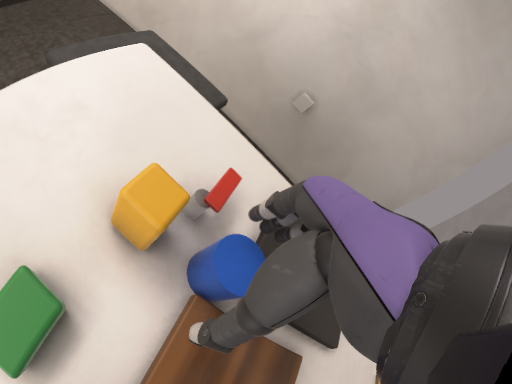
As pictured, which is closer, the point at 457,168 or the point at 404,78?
the point at 404,78

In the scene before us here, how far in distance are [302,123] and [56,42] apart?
1867 mm

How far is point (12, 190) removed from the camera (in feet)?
0.35

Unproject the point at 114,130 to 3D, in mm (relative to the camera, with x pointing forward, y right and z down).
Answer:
(200, -147, -64)

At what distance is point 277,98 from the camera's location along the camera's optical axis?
4.892 feet

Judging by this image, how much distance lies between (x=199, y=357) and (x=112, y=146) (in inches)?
8.17

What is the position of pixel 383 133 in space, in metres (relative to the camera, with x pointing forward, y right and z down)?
(1.363, 0.874, -0.401)

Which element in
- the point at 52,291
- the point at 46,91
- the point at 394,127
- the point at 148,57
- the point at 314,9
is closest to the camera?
the point at 52,291

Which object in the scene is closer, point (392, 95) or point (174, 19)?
point (392, 95)

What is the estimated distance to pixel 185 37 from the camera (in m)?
1.39

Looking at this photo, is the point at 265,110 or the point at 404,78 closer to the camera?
the point at 404,78

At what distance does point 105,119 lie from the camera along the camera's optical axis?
0.20 metres

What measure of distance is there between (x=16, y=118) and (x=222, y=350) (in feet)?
0.86

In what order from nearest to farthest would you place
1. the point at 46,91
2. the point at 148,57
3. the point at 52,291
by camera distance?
1. the point at 52,291
2. the point at 46,91
3. the point at 148,57

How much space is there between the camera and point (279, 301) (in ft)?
0.26

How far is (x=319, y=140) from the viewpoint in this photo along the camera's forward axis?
1573mm

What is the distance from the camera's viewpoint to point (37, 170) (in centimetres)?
13.0

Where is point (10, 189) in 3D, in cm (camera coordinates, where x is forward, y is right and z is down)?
(10.7, -19.7, -0.2)

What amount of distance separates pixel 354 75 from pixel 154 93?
53.46 inches

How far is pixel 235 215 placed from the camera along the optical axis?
0.26 metres

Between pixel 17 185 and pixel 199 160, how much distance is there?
0.653ft

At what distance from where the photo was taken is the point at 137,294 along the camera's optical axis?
152 millimetres

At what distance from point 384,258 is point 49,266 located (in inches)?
7.85
